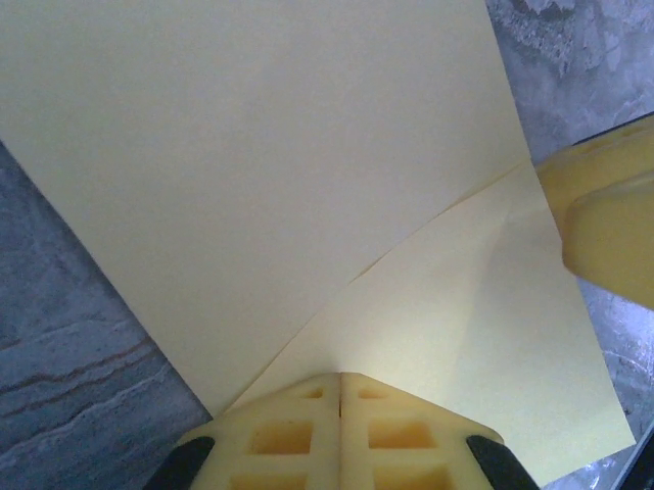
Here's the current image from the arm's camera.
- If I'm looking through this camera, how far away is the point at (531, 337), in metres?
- 0.125 metres
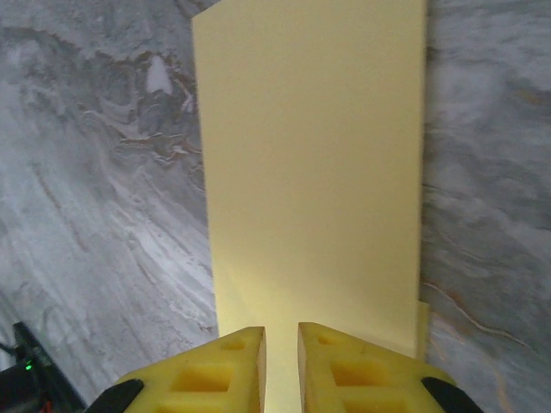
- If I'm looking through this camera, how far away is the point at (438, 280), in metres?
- 0.098 metres
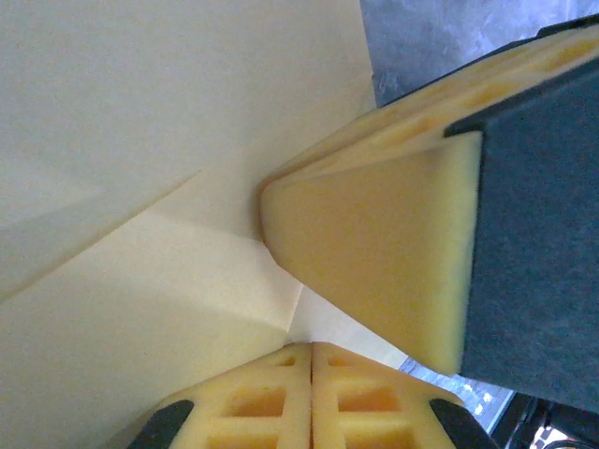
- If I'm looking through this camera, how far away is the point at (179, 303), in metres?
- 0.065 metres
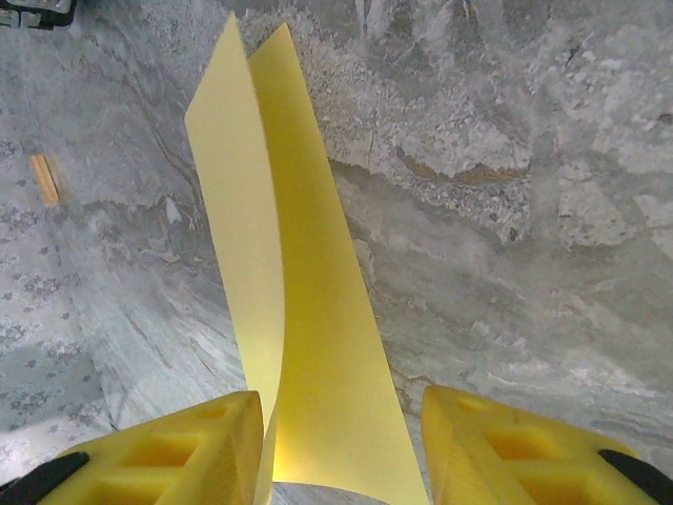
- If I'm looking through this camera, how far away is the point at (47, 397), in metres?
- 0.671 metres
